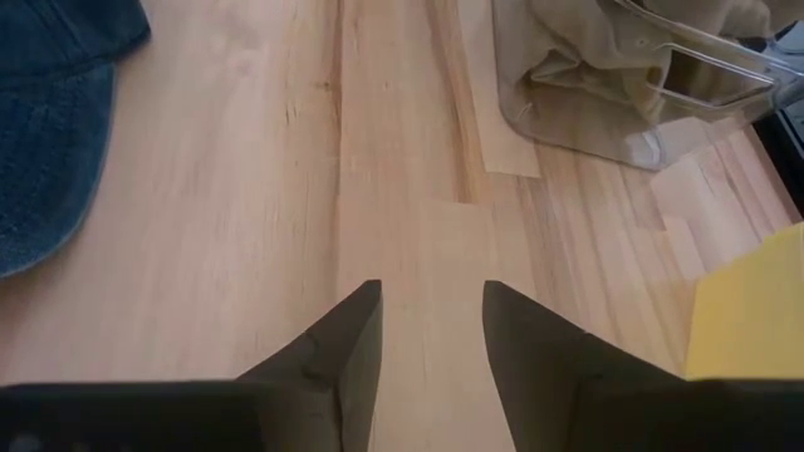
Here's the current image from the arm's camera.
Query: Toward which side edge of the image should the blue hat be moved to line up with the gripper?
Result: right
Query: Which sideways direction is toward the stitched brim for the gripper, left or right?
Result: left
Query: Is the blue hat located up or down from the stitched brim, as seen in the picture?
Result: up
